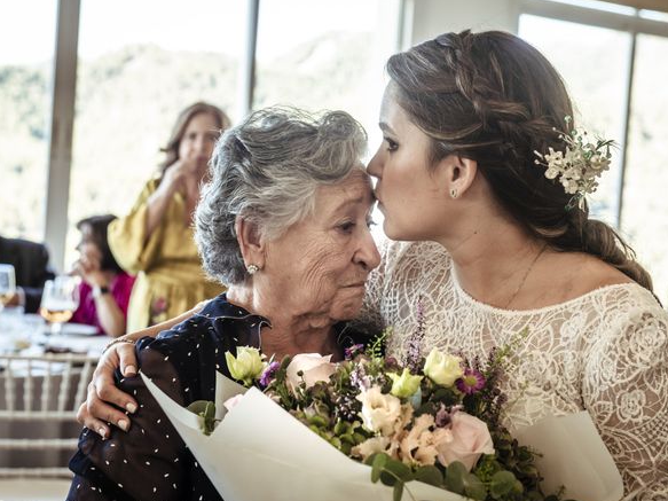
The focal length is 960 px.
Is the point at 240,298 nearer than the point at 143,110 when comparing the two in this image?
Yes

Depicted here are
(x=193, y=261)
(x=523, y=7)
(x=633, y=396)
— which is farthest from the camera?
(x=523, y=7)

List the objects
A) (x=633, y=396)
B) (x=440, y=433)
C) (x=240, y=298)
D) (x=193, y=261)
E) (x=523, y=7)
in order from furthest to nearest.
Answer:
(x=523, y=7)
(x=193, y=261)
(x=240, y=298)
(x=633, y=396)
(x=440, y=433)

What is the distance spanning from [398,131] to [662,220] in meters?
6.99

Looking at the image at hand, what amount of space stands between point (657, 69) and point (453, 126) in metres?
6.97

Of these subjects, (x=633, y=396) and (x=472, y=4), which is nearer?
(x=633, y=396)

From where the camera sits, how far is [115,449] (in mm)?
1571

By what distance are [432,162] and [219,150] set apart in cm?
40

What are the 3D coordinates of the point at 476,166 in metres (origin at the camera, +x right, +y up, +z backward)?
(0.25, 0.15, -1.71)

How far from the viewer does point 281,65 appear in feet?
22.4

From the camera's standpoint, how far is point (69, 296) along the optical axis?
4485 millimetres

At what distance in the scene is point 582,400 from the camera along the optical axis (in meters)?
1.54

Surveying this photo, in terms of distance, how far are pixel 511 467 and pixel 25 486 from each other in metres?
2.68

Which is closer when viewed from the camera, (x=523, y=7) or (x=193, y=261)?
(x=193, y=261)

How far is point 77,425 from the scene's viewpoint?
146 inches

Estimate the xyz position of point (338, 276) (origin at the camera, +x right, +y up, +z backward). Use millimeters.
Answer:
(9, -49, -1785)

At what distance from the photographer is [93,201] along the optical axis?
6345 mm

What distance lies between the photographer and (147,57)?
6.46 meters

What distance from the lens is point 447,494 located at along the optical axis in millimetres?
1117

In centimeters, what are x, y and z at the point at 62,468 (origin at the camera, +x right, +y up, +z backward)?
(-104, -83, -369)

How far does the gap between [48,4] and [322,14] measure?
191 cm

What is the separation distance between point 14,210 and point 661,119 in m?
5.29

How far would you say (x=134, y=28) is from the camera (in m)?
6.40
